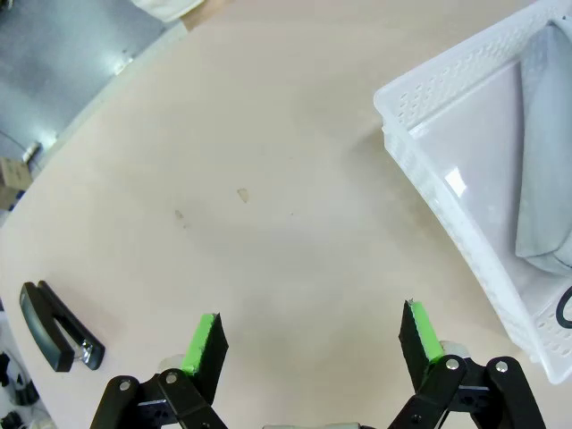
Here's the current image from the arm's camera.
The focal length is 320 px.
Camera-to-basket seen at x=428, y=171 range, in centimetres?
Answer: That's 16.6 centimeters.
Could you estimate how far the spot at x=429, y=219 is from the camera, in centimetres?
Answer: Estimated at 23.1 centimeters.
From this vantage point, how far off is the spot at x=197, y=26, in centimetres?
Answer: I'd say 30.9 centimeters.
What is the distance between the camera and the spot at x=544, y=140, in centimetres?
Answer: The camera is 20.0 centimeters from the spot at x=544, y=140.
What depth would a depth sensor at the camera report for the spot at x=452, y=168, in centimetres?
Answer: Approximately 23.2 centimeters.
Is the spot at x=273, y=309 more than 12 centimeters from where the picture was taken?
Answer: yes
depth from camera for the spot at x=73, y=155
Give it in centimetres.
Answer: That's 31.1 centimeters.
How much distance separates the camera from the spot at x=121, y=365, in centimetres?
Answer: The camera is 26.5 centimeters from the spot at x=121, y=365.
